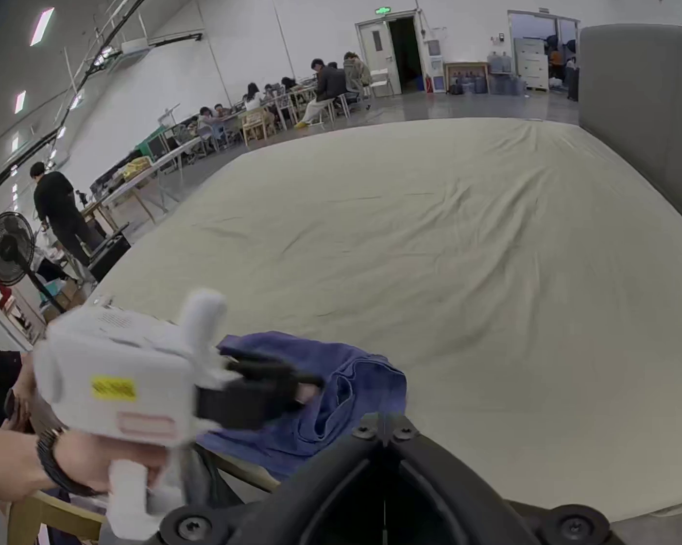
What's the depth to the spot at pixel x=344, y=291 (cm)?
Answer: about 43.2 centimetres
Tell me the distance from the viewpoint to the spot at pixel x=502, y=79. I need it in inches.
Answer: about 164.9 inches
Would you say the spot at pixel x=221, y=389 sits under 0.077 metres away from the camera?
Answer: no
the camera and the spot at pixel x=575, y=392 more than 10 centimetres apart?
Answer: yes
